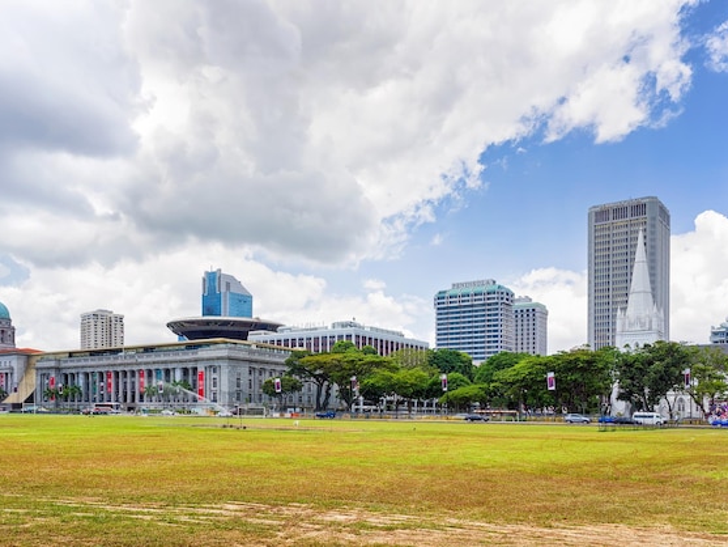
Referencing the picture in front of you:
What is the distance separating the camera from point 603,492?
1056 inches

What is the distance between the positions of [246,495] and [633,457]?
25.6m

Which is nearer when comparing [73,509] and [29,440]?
[73,509]

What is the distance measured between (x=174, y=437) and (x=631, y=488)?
4090 cm

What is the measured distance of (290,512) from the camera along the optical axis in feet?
70.6

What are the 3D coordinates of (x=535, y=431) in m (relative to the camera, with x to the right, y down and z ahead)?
(17.62, 16.25, 75.17)

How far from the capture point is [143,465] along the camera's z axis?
34830 mm

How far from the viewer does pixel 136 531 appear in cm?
1807

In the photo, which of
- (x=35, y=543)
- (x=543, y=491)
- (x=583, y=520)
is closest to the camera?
(x=35, y=543)

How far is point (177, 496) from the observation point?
80.1 ft

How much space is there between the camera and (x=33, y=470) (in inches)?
1269

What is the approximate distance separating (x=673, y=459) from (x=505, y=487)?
16.9 metres

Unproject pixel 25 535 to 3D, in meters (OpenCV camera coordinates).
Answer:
(-8.16, 6.33, 17.48)

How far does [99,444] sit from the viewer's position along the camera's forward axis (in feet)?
164

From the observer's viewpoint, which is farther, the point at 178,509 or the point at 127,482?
the point at 127,482

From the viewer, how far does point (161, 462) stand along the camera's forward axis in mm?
36210

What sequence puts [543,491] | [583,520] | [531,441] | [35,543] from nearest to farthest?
1. [35,543]
2. [583,520]
3. [543,491]
4. [531,441]

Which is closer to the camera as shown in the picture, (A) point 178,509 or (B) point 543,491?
(A) point 178,509

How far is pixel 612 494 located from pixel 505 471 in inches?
273

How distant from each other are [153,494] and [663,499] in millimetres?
17626

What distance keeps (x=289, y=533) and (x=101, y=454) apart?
2637 centimetres

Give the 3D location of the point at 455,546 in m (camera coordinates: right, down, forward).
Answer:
(2.13, 6.34, 16.96)

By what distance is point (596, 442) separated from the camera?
179 feet
